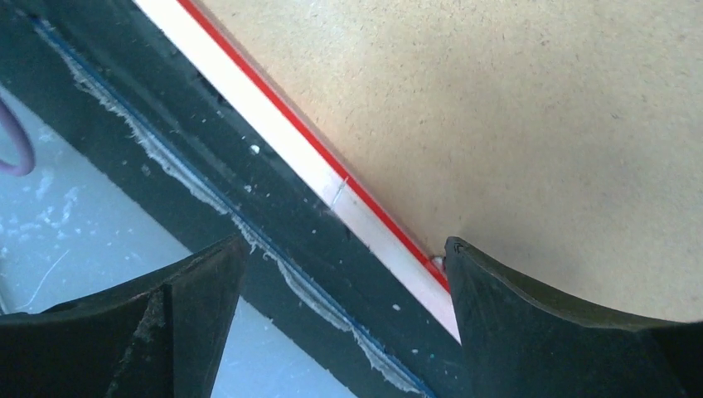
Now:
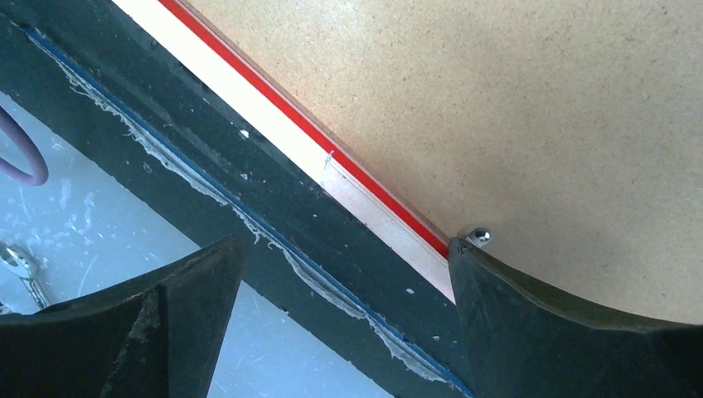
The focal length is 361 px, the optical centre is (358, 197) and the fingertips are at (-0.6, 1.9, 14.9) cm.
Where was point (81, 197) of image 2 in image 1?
[63, 191]
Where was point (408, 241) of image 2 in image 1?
[403, 263]
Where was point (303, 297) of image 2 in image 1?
[291, 306]
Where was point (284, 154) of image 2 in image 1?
[294, 172]
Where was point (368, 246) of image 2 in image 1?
[362, 264]
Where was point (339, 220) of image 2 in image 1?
[338, 238]
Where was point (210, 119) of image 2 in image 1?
[222, 131]
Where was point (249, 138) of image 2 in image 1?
[259, 153]
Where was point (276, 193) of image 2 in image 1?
[278, 207]
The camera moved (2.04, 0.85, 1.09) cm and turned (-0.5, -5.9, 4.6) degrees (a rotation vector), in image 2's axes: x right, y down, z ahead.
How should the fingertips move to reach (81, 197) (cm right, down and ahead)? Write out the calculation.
Same point in image 1: (63, 191)
Lens distortion: small
With the camera's turn undone = (63, 191) rotated by (0.5, 5.9, -4.6) degrees = (121, 209)
Shift in x = 121 - 81 = 40 px
Pixels from centre = 121 - 358 = -237 px
Depth = (focal length · move right - pixels from centre · move ahead) / shift = (361 · 2.04 - (-237) · 1.09) / 40 = (736.44 - (-258.33)) / 40 = 994.77 / 40 = 24.9 cm
Right of the camera ≈ -19.3 cm
Down from the camera ≈ 0.0 cm
Offset = (right, down, depth) - fingertips = (-19.3, 0.0, 24.9) - (-0.6, 1.9, 14.9) = (-18.7, -1.9, 10.0) cm
Between the fingers? no
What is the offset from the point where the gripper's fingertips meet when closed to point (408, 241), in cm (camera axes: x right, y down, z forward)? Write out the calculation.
Same point in image 1: (403, 263)
Lens distortion: small
With the camera's turn undone = (403, 263) rotated by (0.5, 5.9, -4.6) degrees = (446, 256)
Shift in x = 446 - 408 = 38 px
Pixels from centre = 446 - 358 = 88 px
Depth = (focal length · move right - pixels from centre · move ahead) / shift = (361 · 2.04 - 88 · 1.09) / 38 = (736.44 - 95.92) / 38 = 640.52 / 38 = 16.9 cm
Right of the camera = (x - centre x) · depth / focal length = (408 - 358) · 16.9 / 361 = 2.3 cm
Down from the camera = (y - centre y) · depth / focal length = (241 - 197) · 16.9 / 361 = 2.1 cm
Offset = (right, down, depth) - fingertips = (2.3, 2.1, 16.9) - (-0.6, 1.9, 14.9) = (2.9, 0.2, 2.0) cm
Between the fingers? maybe
